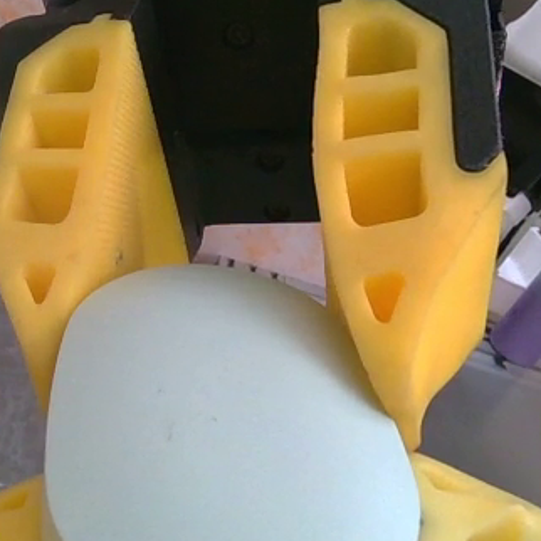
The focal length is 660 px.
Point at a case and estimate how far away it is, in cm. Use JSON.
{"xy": [225, 471], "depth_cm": 6.7}
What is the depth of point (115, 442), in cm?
6.9
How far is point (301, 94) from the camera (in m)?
0.14
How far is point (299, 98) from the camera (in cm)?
14.3
